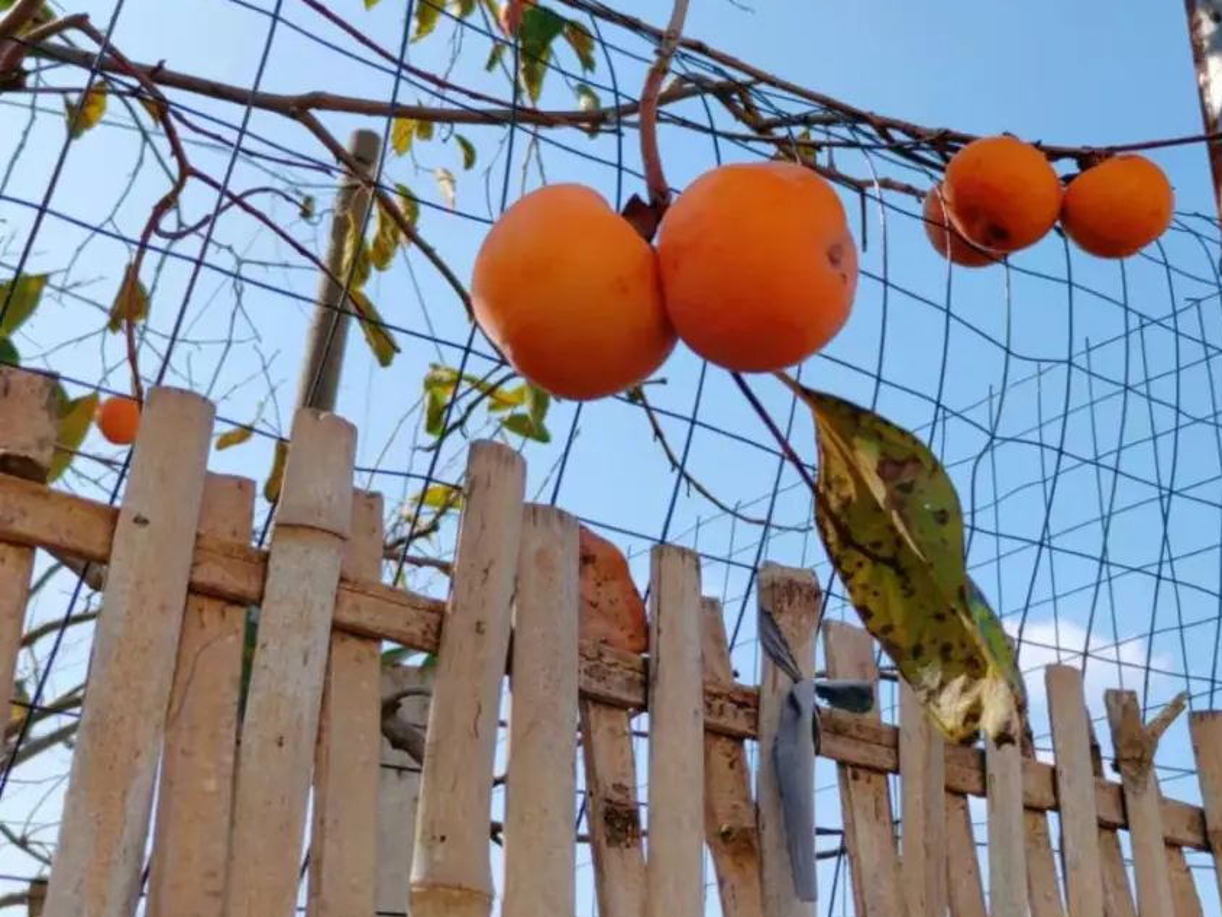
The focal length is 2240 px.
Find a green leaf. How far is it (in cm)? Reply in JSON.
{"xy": [908, 567], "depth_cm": 82.7}
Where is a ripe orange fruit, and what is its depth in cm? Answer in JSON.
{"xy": [571, 294], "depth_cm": 70.8}
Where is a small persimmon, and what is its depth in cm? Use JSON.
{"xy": [756, 265], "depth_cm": 70.0}
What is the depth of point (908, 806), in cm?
115.5
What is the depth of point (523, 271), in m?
0.706
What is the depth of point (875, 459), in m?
0.819
